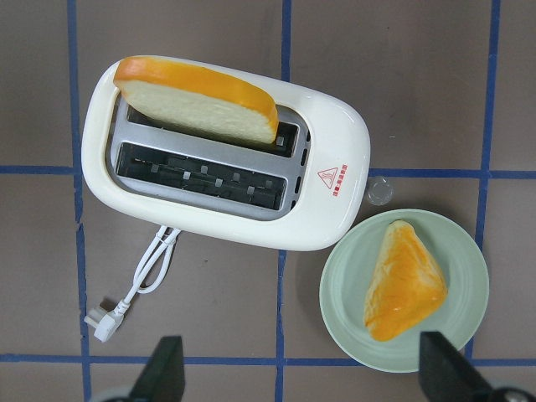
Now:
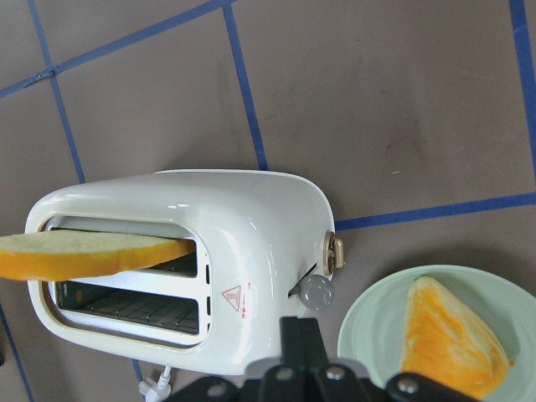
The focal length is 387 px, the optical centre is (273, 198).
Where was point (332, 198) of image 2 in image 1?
hidden
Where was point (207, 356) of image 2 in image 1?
[286, 229]
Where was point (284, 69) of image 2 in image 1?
[324, 31]
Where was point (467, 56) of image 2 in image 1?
[458, 63]
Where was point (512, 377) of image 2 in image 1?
[441, 305]
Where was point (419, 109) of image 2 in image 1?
[419, 92]
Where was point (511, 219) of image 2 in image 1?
[461, 186]
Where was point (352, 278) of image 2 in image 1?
hidden
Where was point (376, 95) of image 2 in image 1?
[391, 74]
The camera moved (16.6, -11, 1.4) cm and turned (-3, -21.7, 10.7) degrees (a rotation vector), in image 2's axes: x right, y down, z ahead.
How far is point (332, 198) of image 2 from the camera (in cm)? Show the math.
In image 1: hidden, so can't triangulate
Depth by eye ~ 37.9 cm
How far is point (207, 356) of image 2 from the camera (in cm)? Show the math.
In image 1: (286, 229)
Lens distortion: small
Corrected for the turn = (286, 229) rotated by (3, 21.7, -10.7) degrees = (445, 193)
Parallax in x = 445 - 207 = 238 px
Pixels from centre = 445 - 273 = 172 px
Depth = (focal length * move right - pixels from centre * move ahead) / parallax = (387 * 16.6 - 172 * 1.4) / 238 = (6424.2 - 240.8) / 238 = 6183.4 / 238 = 26.0 cm
